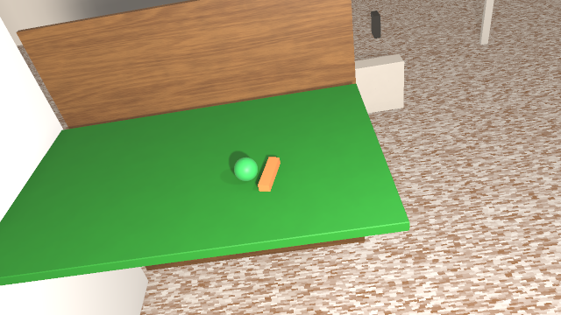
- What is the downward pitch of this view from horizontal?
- 37°
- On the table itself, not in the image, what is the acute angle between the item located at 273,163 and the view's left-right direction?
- 77°
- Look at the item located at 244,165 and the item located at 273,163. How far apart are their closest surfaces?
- 0.015 m
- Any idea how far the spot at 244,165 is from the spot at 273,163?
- 0.091 m
